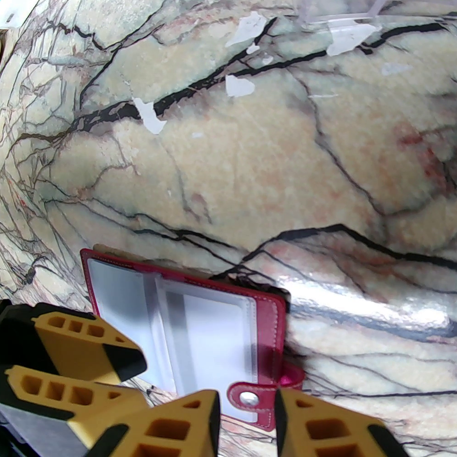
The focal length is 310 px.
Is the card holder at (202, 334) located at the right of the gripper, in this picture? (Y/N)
N

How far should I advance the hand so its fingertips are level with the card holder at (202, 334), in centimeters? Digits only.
5.9

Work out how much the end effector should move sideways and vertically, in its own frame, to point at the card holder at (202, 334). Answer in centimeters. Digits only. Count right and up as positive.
(-2.9, -4.3)

